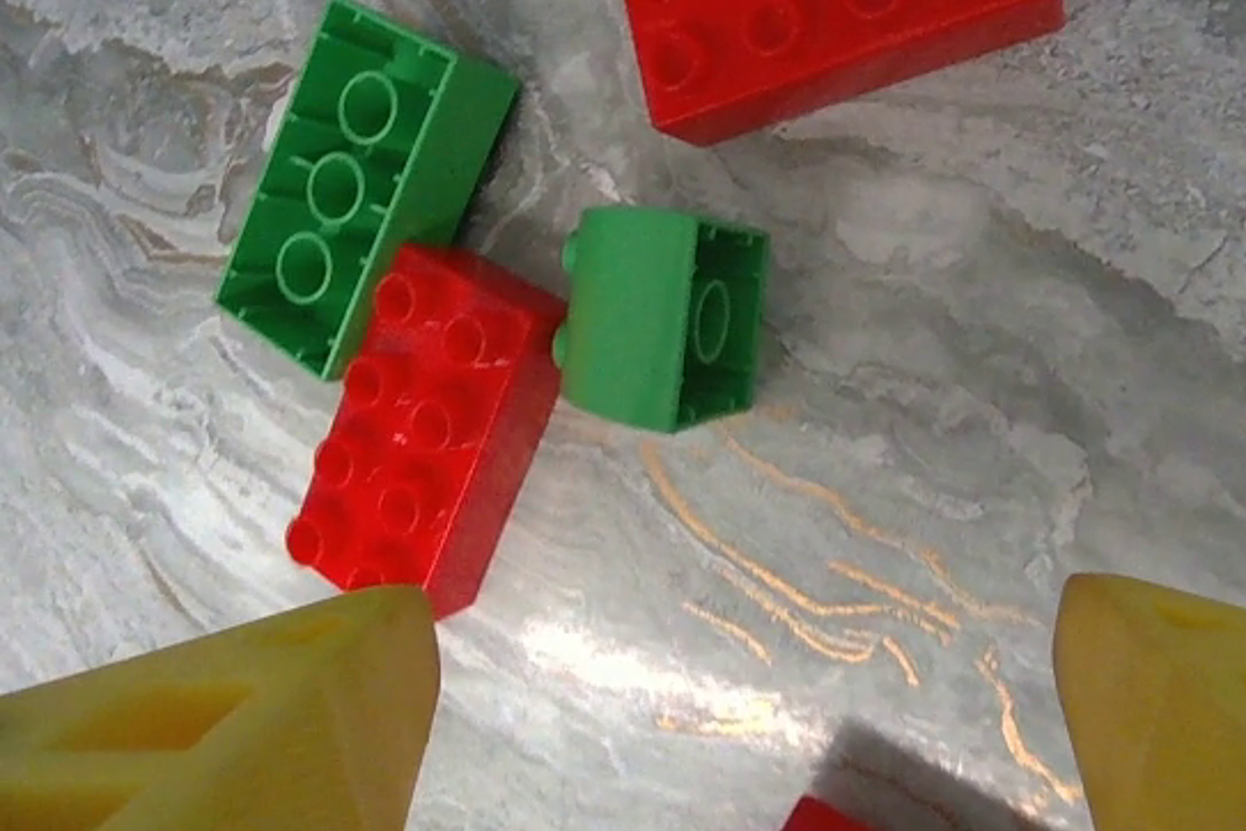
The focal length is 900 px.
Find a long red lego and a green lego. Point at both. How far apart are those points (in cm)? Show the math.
Long red lego: at (450, 386), depth ≈ 15.6 cm
Green lego: at (395, 118), depth ≈ 15.8 cm
Gap across the image ≈ 4.8 cm
Depth gap = 15.8 - 15.6 = 0.2 cm
Straight-line distance = √(gap across the image² + depth gap²) = √(4.8² + 0.2²) = 4.8 cm
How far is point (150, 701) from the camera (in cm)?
7.0
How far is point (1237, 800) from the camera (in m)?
0.062
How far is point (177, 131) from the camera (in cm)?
20.8
